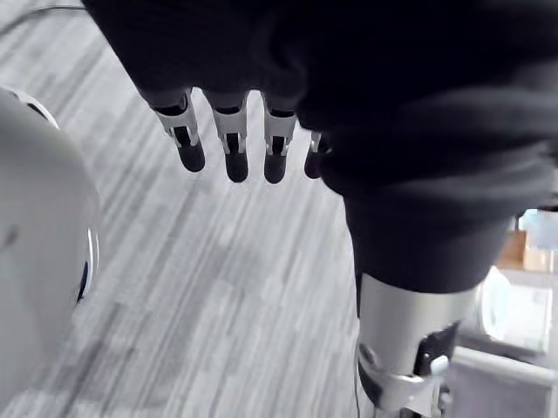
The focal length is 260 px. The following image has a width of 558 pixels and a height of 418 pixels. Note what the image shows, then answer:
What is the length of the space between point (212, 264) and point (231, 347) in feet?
0.90

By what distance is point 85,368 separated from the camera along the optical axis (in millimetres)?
551

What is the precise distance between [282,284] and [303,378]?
41.6 centimetres

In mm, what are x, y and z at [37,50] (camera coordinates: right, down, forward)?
(-474, -316, 487)

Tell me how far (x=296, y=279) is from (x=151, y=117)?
28.03 inches

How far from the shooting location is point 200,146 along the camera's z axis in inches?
6.20

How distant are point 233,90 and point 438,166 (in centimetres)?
5.3

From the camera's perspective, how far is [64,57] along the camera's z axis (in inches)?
20.39

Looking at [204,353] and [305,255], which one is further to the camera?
[305,255]

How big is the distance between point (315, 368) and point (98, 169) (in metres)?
1.05

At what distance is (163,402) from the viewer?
670 millimetres

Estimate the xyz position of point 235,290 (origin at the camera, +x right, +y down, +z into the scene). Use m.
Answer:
(-0.159, 0.234, 0.824)

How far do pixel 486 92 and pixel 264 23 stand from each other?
3.9 cm

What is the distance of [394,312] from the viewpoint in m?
0.10

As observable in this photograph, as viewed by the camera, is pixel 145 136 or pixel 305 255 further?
pixel 305 255

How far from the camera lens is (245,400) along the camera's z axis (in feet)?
2.79

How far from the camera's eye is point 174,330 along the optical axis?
69.2 centimetres

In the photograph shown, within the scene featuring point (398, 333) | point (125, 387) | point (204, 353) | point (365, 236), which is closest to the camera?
point (365, 236)

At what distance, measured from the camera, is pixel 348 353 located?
50.49 inches

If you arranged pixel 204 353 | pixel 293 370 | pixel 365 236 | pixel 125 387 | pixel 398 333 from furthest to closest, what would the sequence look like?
1. pixel 293 370
2. pixel 204 353
3. pixel 125 387
4. pixel 398 333
5. pixel 365 236

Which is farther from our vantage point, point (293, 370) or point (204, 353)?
point (293, 370)

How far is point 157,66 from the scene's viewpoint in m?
0.06

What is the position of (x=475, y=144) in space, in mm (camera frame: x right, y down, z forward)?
(33, -13, 46)
